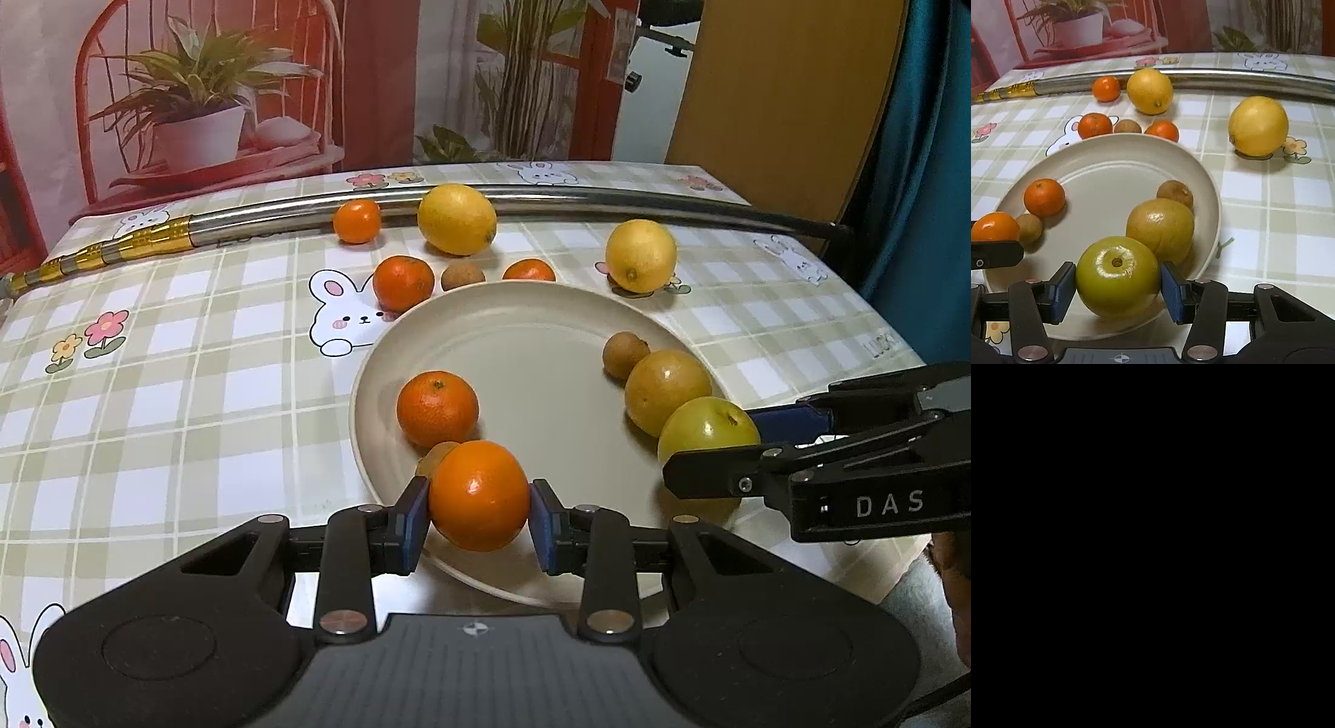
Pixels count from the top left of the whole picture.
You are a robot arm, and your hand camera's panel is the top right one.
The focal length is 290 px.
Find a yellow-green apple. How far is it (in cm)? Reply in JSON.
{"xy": [1117, 281], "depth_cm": 11.8}
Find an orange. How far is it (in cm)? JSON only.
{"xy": [993, 226], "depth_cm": 20.8}
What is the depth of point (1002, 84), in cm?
63.5
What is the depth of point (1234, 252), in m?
0.210
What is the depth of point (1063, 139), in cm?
37.2
